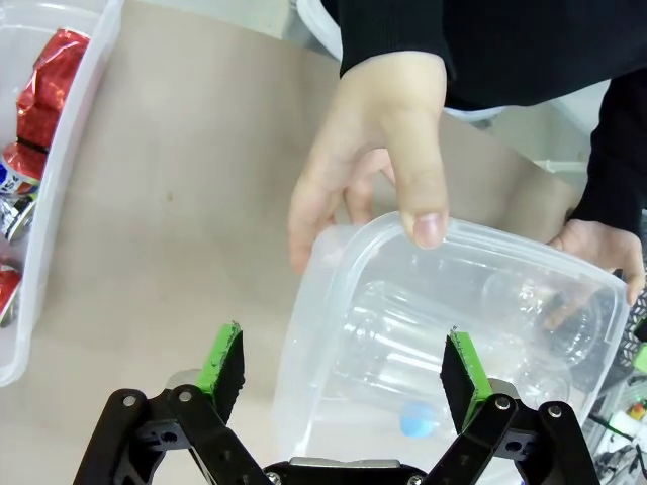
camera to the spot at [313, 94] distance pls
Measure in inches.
That's 13.3 in.
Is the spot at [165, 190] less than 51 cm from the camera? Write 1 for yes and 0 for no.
1
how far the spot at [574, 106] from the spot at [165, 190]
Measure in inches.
Around 73.9 in.
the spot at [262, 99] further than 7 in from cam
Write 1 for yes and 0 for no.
1
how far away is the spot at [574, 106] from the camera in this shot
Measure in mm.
1408 mm, roughly.
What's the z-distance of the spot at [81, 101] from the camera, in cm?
25.7 cm or so.
